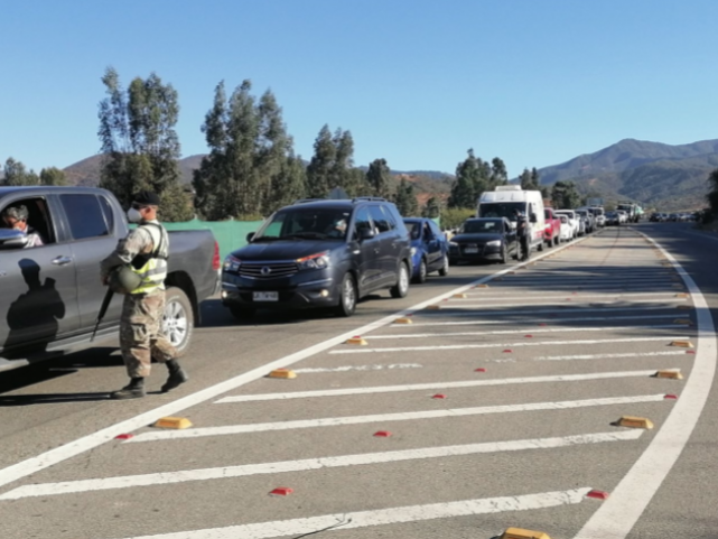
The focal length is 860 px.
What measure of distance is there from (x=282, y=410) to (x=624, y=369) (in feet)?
11.7

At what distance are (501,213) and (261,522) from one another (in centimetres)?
2676

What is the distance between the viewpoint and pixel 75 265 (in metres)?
7.53

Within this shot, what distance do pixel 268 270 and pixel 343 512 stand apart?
25.2ft

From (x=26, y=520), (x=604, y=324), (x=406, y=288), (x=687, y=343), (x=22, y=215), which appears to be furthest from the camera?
(x=406, y=288)

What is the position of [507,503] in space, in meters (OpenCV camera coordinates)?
(0.78, 1.23, 4.57)

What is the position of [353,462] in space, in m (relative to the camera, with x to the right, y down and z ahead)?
(-0.04, 1.19, 5.32)

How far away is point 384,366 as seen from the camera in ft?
28.0

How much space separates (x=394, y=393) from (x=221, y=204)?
5674cm

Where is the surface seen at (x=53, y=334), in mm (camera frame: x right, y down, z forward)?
(-2590, 550, 7222)

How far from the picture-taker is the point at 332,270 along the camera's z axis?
476 inches

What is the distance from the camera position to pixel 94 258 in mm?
7798

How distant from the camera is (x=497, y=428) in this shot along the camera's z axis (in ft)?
20.2

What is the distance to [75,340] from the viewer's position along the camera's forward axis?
7499mm

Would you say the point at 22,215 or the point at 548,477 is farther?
the point at 22,215

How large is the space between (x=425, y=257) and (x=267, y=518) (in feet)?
49.6

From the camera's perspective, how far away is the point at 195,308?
9261 mm

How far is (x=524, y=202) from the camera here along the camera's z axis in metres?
30.3

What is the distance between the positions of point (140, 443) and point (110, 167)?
52.7 m

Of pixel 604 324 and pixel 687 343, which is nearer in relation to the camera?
pixel 687 343

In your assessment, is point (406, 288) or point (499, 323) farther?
point (406, 288)

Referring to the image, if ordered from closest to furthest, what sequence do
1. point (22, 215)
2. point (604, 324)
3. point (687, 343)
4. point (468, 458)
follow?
point (468, 458)
point (22, 215)
point (687, 343)
point (604, 324)

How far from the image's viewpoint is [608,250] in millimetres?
33669
